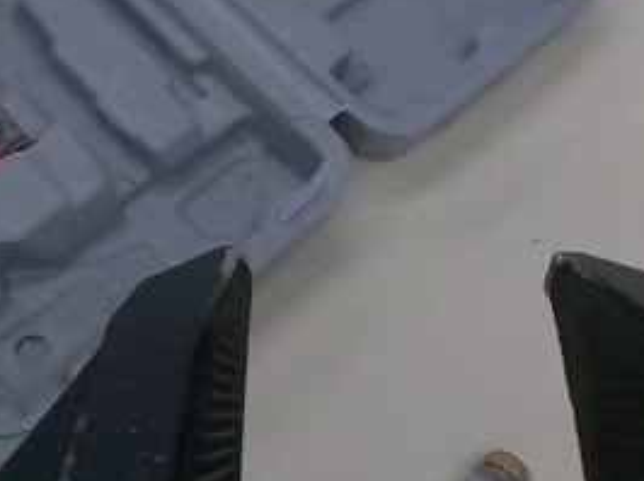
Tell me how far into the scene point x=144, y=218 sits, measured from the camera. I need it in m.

About 0.241 m

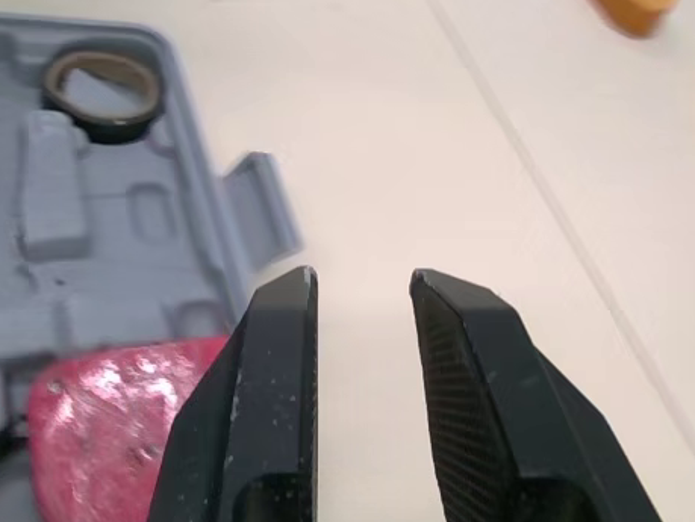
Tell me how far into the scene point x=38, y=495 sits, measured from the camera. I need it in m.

About 0.141 m

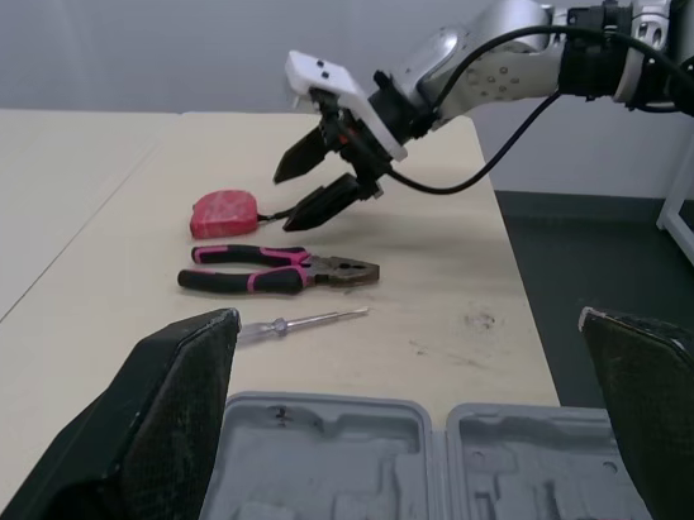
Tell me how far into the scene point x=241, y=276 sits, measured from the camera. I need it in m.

About 0.386 m

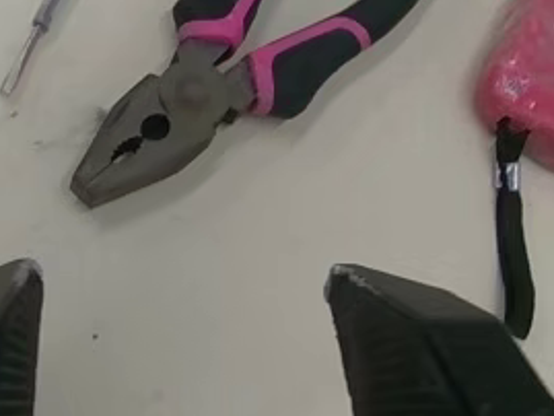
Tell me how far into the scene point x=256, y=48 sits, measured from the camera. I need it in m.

About 0.251 m

